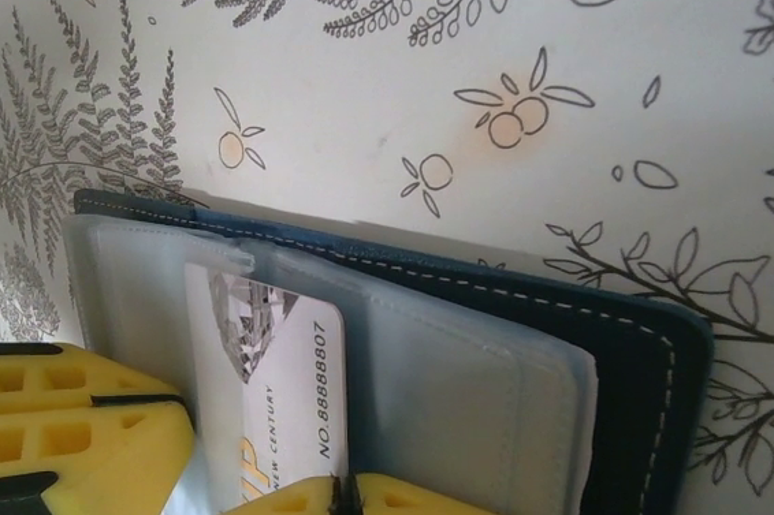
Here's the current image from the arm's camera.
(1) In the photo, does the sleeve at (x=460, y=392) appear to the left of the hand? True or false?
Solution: false
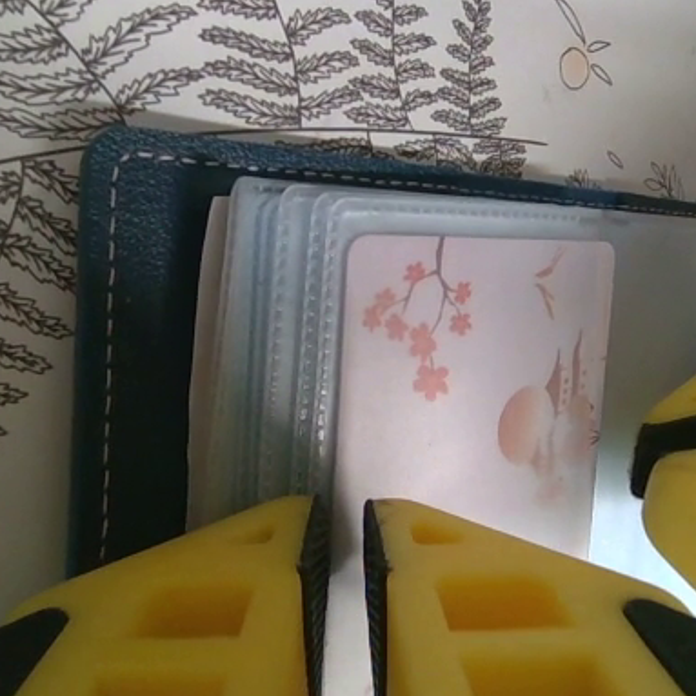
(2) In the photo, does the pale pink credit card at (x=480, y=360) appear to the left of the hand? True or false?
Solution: false
